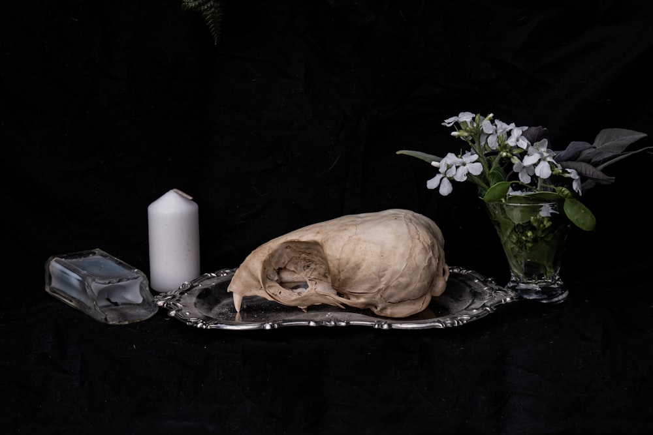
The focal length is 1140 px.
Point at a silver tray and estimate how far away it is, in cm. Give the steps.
Location: (271, 314)
Endpoints: (159, 306), (514, 298)
Span in the image = √((514 − 159)² + (306 − 298)²) = 355 px
True span ≈ 30.6 cm
Distance from the camera = focal length × true span ÷ span in the image = 1140 × 30.6 ÷ 355 = 98.3 cm
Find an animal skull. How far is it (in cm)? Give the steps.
Location: (349, 264)
Endpoints: (234, 276), (443, 256)
Span in the image = √((443 − 234)² + (276 − 256)²) = 210 px
True span ≈ 17.7 cm
Distance from the camera = focal length × true span ÷ span in the image = 1140 × 17.7 ÷ 210 = 96.1 cm
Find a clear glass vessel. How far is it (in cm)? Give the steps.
Location: (100, 287)
Endpoints: (45, 265), (157, 308)
Span in the image = √((157 − 45)² + (308 − 265)²) = 120 px
True span ≈ 10.4 cm
Distance from the camera = focal length × true span ÷ span in the image = 1140 × 10.4 ÷ 120 = 98.8 cm
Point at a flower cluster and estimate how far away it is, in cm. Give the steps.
Location: (526, 164)
Endpoints: (397, 152), (650, 147)
Span in the image = √((650 − 397)² + (152 − 147)²) = 253 px
True span ≈ 21.4 cm
Distance from the camera = focal length × true span ÷ span in the image = 1140 × 21.4 ÷ 253 = 96.4 cm
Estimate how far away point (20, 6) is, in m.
1.050
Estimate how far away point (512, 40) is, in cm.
105.4
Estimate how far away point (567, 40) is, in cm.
105.3
